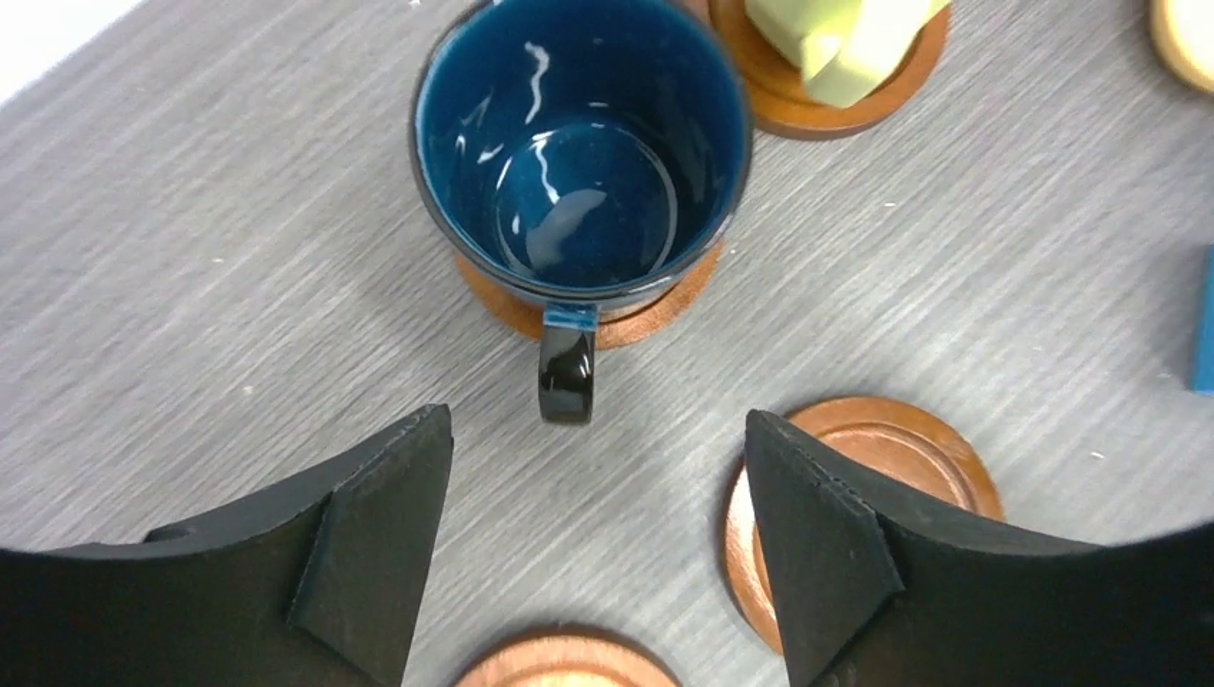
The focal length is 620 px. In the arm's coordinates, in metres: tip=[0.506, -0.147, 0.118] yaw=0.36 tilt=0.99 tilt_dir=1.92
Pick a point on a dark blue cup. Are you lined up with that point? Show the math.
Dark blue cup: at (583, 108)
Going straight down, the gripper lands at: (597, 421)
Gap right in the image ≈ -0.005 m
Gap up in the image ≈ 0.107 m
Image right, in the arm's axes = (cos(yaw), sin(yaw)) = (cos(0.36), sin(0.36)) = (0.936, 0.352)
Image up, in the arm's axes = (-sin(yaw), cos(yaw)) = (-0.352, 0.936)
Move = gap right × image right + gap up × image up = -0.005 × (0.936, 0.352) + 0.107 × (-0.352, 0.936) = (-0.042, 0.098) m
Target = tip + move = (0.506, -0.147) + (-0.042, 0.098) = (0.464, -0.049) m
Distance to move = √((-0.042)² + 0.098²) = 0.107 m
Lined up (within 0.02 m)? 0.107 ≥ 0.02, so no
